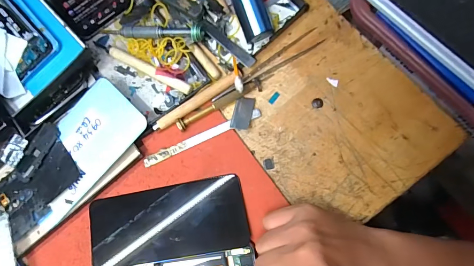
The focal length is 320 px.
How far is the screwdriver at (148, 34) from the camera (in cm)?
34.4
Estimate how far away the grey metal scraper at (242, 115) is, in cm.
33.0
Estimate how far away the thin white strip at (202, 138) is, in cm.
33.1
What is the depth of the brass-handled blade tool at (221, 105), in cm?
32.8
